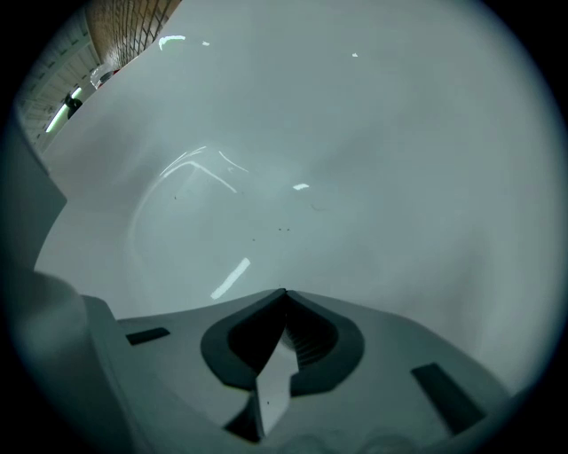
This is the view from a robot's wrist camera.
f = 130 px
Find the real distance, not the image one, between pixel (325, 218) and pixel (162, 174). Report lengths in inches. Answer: 19.7 inches
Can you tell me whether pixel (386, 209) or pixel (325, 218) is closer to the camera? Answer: pixel (386, 209)
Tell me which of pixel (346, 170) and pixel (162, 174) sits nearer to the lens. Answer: pixel (346, 170)
